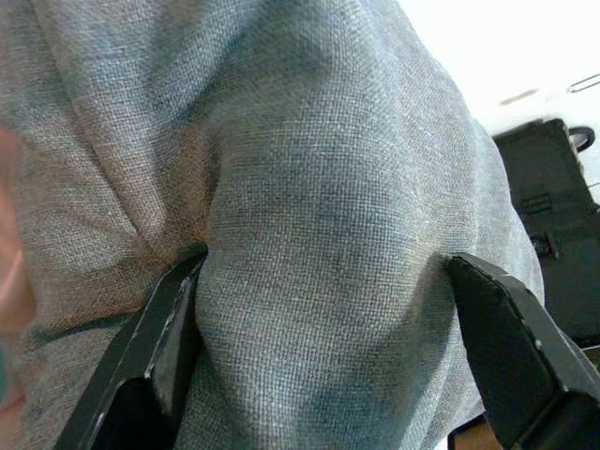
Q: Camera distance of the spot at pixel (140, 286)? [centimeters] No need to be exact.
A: around 10 centimeters
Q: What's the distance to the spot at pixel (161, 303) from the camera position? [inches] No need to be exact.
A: around 3 inches
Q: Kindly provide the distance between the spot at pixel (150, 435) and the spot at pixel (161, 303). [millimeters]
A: around 24 millimeters
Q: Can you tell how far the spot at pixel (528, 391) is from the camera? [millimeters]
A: around 72 millimeters
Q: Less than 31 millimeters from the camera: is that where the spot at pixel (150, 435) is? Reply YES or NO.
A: NO
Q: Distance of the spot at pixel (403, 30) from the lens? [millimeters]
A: around 116 millimeters
